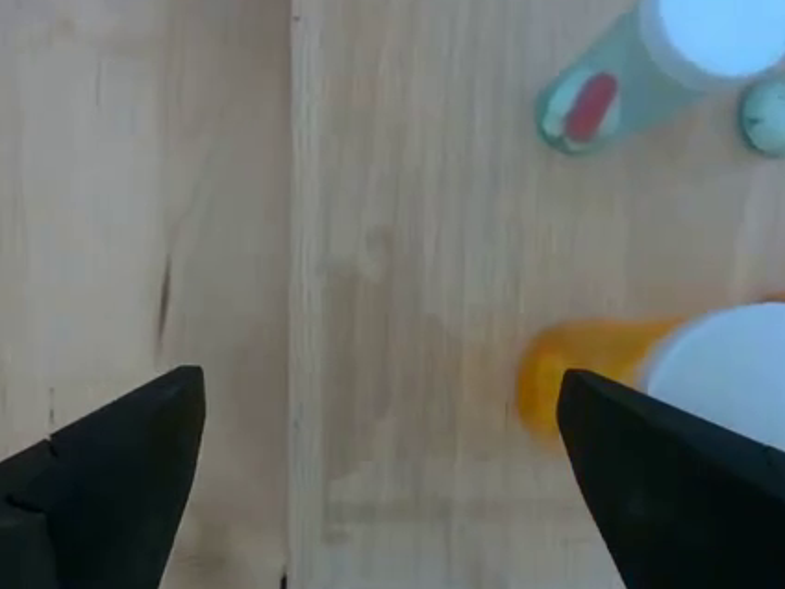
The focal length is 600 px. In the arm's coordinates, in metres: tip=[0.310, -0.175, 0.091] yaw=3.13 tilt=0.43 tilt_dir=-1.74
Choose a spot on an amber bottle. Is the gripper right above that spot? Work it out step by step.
Amber bottle: pixel (767, 375)
Spot straight below the gripper: (351, 383)
Gap right in the image ≈ 0.059 m
Gap up in the image ≈ 0.005 m
Image right, in the arm's axes = (cos(yaw), sin(yaw)) = (cos(3.13), sin(3.13)) = (-1.000, 0.012)
Image up, in the arm's axes = (-sin(yaw), cos(yaw)) = (-0.012, -1.000)
Move = gap right × image right + gap up × image up = 0.059 × (-1.000, 0.012) + 0.005 × (-0.012, -1.000) = (-0.059, -0.004) m
Goal = tip + move = (0.310, -0.175) + (-0.059, -0.004) = (0.251, -0.179) m
Distance to move = √((-0.059)² + (-0.004)²) = 0.059 m
Lined up (within 0.02 m)? 0.059 ≥ 0.02, so no
